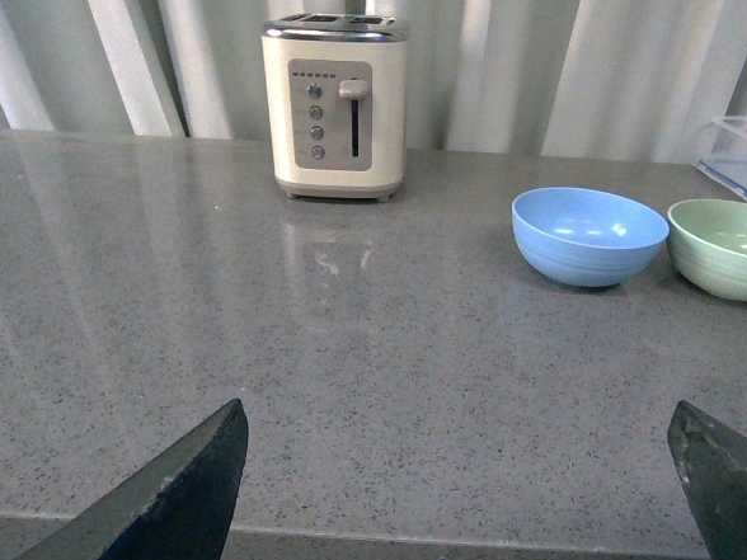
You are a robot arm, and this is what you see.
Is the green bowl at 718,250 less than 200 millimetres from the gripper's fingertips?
no

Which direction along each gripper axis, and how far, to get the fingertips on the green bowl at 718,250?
right 234 millimetres, down 85 millimetres and forward 285 millimetres

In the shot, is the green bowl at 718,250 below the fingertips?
no

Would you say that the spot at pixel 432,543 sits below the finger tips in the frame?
yes

